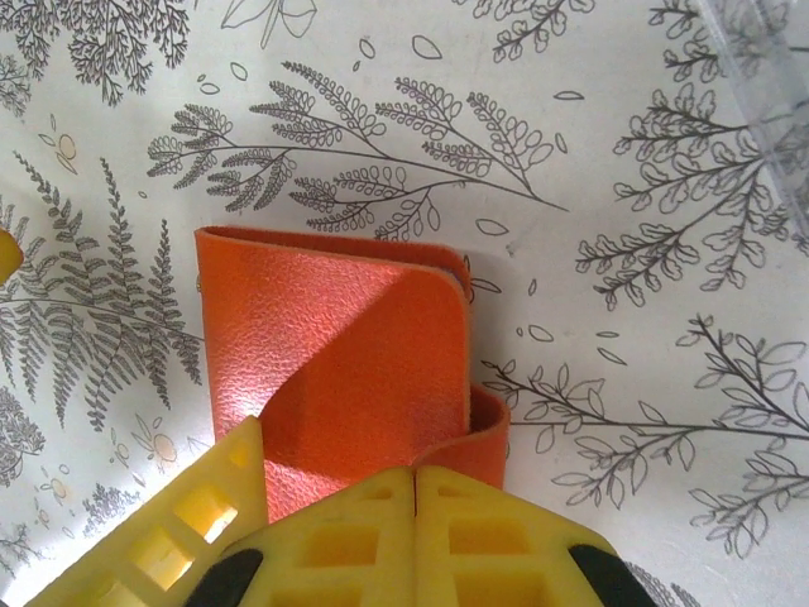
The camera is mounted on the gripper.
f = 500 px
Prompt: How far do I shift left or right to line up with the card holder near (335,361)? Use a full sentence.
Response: Measured sideways from the fingers, the position of the card holder near (335,361) is 1.7 cm left.

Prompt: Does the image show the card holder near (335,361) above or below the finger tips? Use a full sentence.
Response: The card holder near (335,361) appears above the finger tips in the image.

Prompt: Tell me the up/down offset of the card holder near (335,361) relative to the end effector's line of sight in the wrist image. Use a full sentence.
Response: Seen from the wrist camera, the card holder near (335,361) sits off the gripper axis vertically, at 1.4 cm up.

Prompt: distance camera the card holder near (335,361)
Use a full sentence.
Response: The card holder near (335,361) lies at roughly 10.9 cm from the camera.

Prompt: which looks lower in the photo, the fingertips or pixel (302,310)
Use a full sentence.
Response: In the photo, the fingertips appear lower than pixel (302,310).

